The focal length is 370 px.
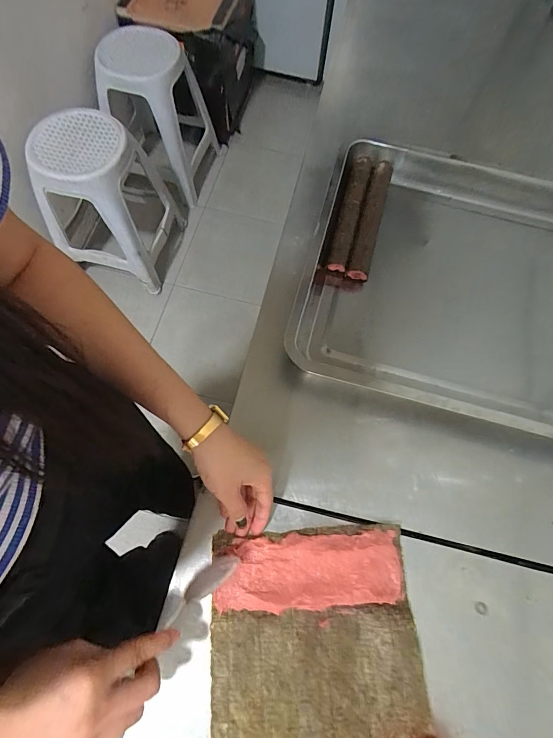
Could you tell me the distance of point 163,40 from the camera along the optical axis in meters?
1.141

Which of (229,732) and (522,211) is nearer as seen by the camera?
(229,732)

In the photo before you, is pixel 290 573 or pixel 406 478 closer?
pixel 290 573

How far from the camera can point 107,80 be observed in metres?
1.225

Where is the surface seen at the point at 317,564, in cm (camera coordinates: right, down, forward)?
(4.2, 20.0, 37.6)

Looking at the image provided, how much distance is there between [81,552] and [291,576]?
894 millimetres

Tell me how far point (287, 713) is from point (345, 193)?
619mm

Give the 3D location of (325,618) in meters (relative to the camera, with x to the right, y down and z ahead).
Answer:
(0.049, 0.251, 0.368)

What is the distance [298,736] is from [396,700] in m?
0.097

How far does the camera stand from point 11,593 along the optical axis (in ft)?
3.017

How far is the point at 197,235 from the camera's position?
1495 millimetres

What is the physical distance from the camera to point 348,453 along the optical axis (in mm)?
428

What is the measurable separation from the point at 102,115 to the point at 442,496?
1302 mm

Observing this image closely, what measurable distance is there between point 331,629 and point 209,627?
0.399ft

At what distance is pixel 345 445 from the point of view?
433mm

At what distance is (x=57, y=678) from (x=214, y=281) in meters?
1.301

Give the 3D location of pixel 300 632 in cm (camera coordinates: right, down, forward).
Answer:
(2.4, 26.1, 36.3)

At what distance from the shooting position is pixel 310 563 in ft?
1.232

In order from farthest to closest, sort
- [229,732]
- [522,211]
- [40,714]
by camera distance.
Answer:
[522,211], [229,732], [40,714]

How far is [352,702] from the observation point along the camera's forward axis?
1.140 feet

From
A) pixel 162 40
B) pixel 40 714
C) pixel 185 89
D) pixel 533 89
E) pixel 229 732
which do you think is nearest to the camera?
pixel 40 714

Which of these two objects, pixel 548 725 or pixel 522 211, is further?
pixel 522 211

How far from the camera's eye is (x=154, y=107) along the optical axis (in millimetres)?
1263
